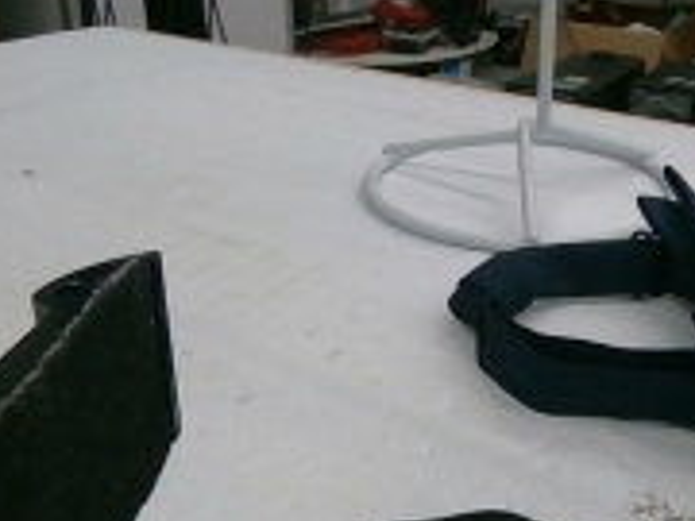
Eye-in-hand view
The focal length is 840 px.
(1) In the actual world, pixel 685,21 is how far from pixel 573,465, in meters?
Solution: 2.494m
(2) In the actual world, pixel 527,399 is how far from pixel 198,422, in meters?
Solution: 0.087m
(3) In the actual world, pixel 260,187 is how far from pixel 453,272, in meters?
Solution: 0.118m
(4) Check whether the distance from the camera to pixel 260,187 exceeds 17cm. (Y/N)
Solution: Y
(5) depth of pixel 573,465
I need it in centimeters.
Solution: 19.9cm
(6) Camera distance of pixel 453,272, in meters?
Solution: 0.297m
